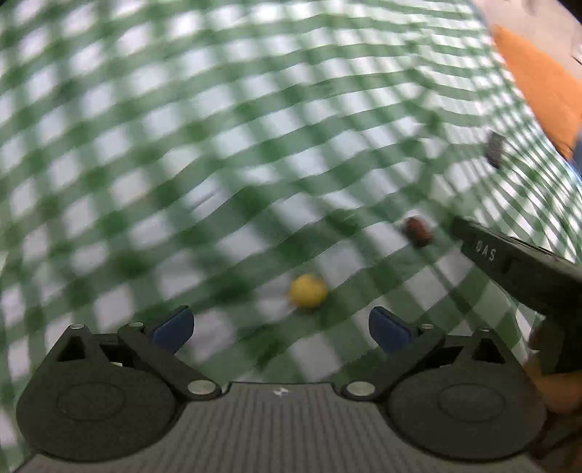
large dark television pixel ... Not found
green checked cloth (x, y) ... (182, 146)
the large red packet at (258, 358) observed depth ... Not found
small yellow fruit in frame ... Yes
